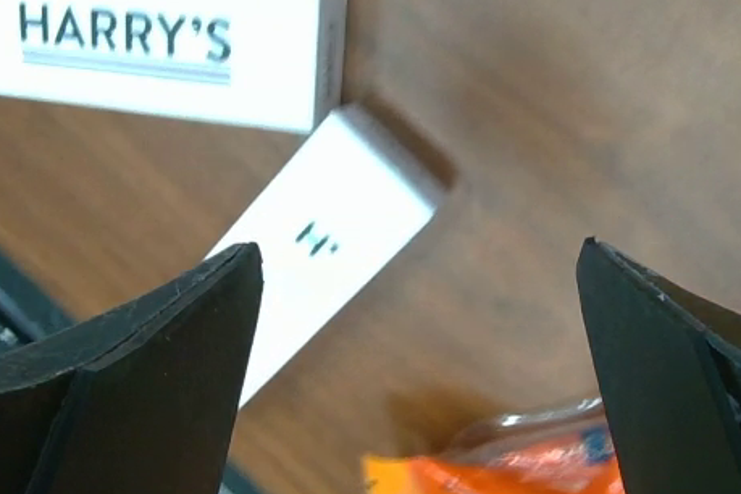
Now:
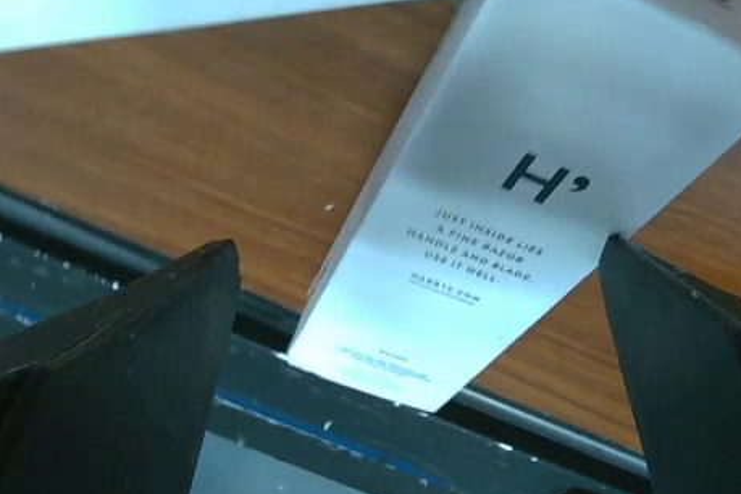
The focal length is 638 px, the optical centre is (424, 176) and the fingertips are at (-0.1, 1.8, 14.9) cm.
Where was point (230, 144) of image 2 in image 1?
[146, 213]
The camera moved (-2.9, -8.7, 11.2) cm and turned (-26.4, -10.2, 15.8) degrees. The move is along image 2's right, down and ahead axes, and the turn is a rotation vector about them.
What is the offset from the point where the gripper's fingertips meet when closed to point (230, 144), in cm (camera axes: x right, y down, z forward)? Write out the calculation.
Match in image 1: (146, 213)
Lens distortion: small
With the camera's turn undone = (146, 213) rotated by (26.4, 10.2, -15.8) degrees = (241, -23)
Parallax in y = -23 - 144 = -167 px
Pixels from centre = -23 - 176 = -199 px
Depth = (focal length × move down - pixels from centre × move ahead) / parallax = (638 × (-8.7) - (-199) × 11.2) / (-167) = (-5550.6 - (-2228.8)) / (-167) = -3321.8 / (-167) = 19.9 cm
Right of the camera = (x - centre x) × depth / focal length = (230 - 424) × 19.9 / 638 = -6.1 cm
Down from the camera = (y - centre y) × depth / focal length = (144 - 176) × 19.9 / 638 = -1.0 cm
From the fingertips = (right, down, depth) - fingertips = (-6.1, -1.0, 19.9) - (-0.1, 1.8, 14.9) = (-6.0, -2.8, 5.0) cm
Between the fingers? no
